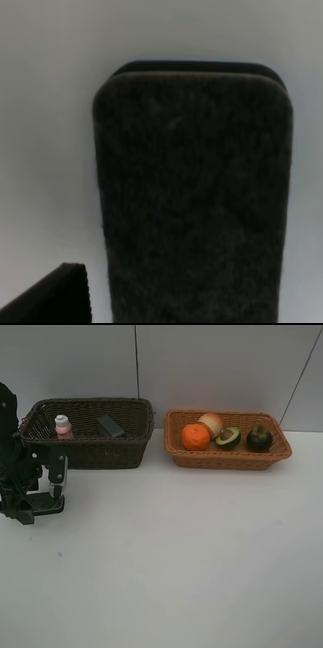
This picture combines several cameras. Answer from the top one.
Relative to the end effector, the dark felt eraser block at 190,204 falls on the left.
